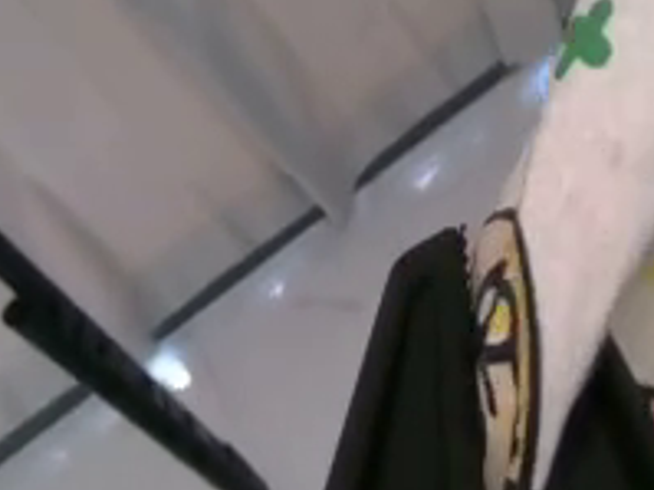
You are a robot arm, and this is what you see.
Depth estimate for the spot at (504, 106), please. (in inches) Seen from the camera, the spot at (504, 106) lies at a depth of 66.7 inches.
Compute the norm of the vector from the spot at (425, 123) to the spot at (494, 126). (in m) The spot at (425, 123) and the spot at (494, 126) sit about 0.114 metres from each other.
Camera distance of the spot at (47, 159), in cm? The camera sees the spot at (47, 159) at a depth of 154.3 centimetres.
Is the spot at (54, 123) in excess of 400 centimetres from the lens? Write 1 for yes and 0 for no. 0
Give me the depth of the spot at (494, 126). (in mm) The camera is separated from the spot at (494, 126) by 1682 millimetres.
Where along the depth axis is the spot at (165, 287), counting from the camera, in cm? The estimated depth of the spot at (165, 287) from the camera is 170.9 centimetres.
